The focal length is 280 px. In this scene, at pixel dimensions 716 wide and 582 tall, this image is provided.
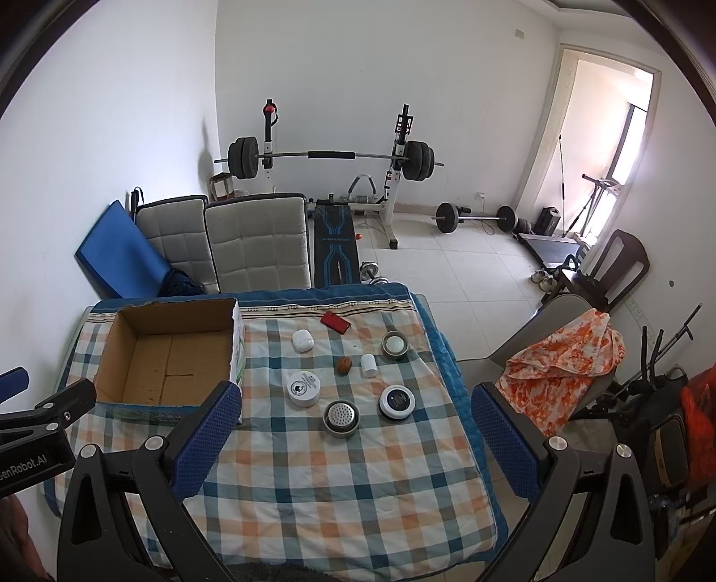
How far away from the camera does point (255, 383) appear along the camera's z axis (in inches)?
21.30

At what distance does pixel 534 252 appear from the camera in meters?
2.278

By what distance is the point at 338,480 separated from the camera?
42.3 cm

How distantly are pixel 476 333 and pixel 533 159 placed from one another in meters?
1.989

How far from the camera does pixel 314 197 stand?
2.271m

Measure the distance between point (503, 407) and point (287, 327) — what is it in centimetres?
59.9

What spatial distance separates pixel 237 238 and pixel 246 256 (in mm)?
85

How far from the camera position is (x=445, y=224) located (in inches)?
91.06

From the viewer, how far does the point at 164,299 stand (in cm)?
66.6

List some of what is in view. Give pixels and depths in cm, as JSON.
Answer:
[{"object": "white jar", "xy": [303, 388], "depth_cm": 51.8}]

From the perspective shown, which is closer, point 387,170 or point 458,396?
point 458,396

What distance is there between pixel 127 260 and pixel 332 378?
930 mm

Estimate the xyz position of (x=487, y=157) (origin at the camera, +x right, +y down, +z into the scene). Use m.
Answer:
(1.262, -1.381, 2.132)

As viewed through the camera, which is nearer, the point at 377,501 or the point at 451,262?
the point at 377,501

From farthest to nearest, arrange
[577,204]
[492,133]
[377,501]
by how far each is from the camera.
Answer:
1. [577,204]
2. [492,133]
3. [377,501]

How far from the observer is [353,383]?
0.564 m

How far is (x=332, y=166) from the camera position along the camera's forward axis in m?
2.080

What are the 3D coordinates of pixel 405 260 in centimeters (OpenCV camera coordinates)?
(38.2, -32.2, 203.5)
